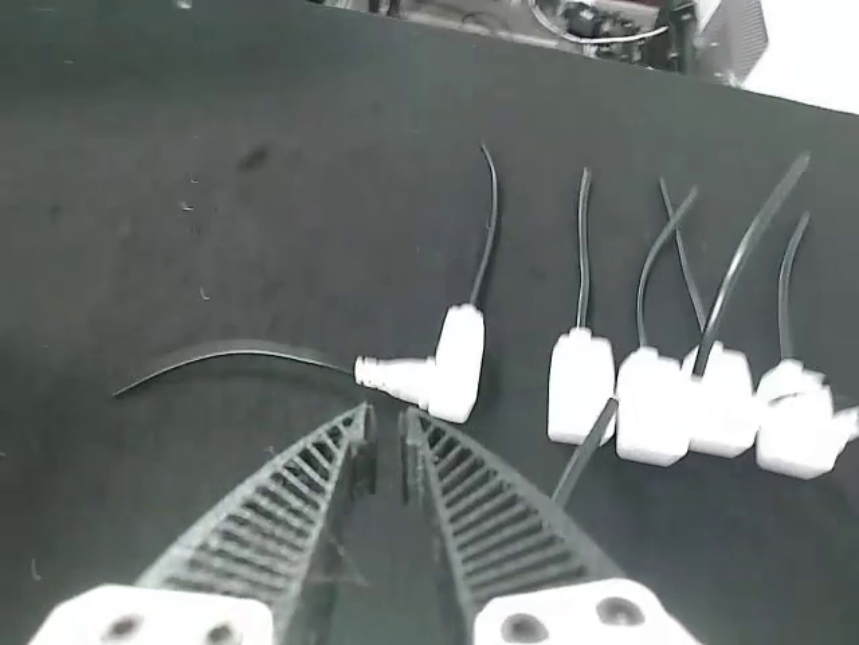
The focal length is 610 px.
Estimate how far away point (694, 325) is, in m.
0.34
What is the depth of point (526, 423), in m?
0.31
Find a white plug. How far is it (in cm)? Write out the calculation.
Position in the image: (583, 359)
Edge pixels: (579, 444), (584, 328)
Span in the image = √((584 - 579)² + (444 - 328)²) = 116 px
Physical span ≈ 6.2 cm
Distance = focal length × physical span / span in the image = 610 × 6.2 / 116 = 32.6 cm
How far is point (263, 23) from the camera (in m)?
0.41
